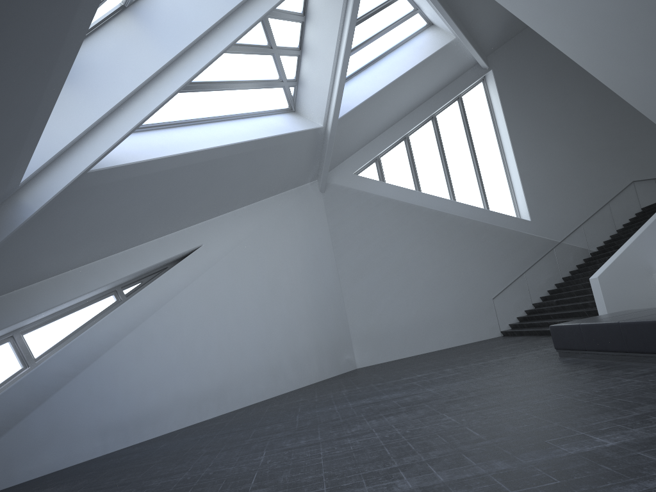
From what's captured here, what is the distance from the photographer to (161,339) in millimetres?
10764

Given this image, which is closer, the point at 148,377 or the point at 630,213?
the point at 148,377

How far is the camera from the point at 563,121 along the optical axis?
21.7 m

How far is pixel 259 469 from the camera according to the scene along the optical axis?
572 centimetres

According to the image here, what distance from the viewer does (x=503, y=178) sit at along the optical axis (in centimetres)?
2106

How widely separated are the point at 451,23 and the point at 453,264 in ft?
24.9

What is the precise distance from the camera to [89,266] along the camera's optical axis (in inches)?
400

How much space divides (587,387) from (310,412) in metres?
4.42

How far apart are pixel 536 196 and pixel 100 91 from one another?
16335 millimetres

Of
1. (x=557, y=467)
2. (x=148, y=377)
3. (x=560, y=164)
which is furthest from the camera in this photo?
(x=560, y=164)

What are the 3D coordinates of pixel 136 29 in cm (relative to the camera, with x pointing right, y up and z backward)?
(-301, 339, -890)

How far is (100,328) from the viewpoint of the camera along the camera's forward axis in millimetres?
9758

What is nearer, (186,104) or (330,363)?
(186,104)

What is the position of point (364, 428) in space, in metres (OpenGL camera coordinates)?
(0.45, -2.20, -6.87)

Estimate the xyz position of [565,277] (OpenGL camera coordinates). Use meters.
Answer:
(8.33, -1.11, -19.93)

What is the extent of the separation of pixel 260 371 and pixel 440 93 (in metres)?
12.3

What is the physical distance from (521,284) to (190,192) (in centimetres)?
1251

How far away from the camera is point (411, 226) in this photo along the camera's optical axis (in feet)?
61.6

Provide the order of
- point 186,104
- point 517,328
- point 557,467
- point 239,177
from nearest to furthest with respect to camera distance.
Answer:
1. point 557,467
2. point 186,104
3. point 239,177
4. point 517,328

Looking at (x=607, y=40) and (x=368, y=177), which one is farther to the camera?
(x=368, y=177)

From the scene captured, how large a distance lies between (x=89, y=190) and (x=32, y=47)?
5.61 metres

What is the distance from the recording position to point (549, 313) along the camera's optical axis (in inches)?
667

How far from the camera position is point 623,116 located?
22.7m
